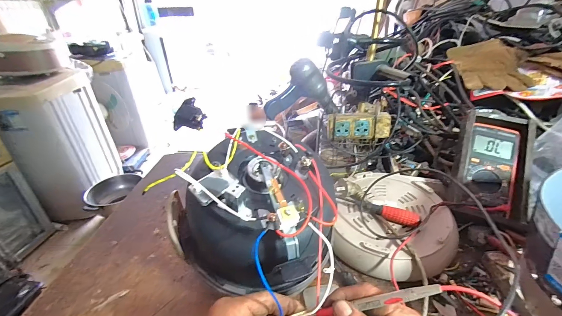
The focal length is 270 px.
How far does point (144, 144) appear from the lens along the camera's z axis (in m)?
2.215

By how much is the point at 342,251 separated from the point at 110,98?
1.952m

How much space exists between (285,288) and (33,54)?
1.722 meters

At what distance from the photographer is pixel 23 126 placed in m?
1.231

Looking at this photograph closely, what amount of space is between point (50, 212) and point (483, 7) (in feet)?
6.745

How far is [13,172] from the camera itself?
1211 millimetres

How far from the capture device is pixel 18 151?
122.5 centimetres

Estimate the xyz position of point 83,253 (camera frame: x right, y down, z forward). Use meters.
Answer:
(-0.313, 0.151, 0.425)

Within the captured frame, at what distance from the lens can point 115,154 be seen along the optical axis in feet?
5.873

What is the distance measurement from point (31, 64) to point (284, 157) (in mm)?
1648

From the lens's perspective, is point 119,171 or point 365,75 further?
point 119,171

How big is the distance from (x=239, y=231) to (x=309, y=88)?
1.311ft

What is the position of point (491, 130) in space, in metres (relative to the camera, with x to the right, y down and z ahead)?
(0.398, -0.053, 0.507)

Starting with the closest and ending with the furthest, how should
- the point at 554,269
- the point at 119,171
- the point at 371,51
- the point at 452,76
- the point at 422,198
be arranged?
the point at 554,269
the point at 422,198
the point at 371,51
the point at 452,76
the point at 119,171

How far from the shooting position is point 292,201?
12.04 inches

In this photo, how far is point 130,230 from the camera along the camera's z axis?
48.6 centimetres

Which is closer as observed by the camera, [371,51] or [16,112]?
[371,51]

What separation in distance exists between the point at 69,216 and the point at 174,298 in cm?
146.1

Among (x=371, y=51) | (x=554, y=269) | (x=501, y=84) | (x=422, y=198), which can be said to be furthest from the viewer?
(x=501, y=84)

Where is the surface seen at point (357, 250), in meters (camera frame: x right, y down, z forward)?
(0.116, 0.141, 0.409)

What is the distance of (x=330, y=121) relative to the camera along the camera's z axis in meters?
0.598

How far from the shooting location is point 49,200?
138.2 centimetres
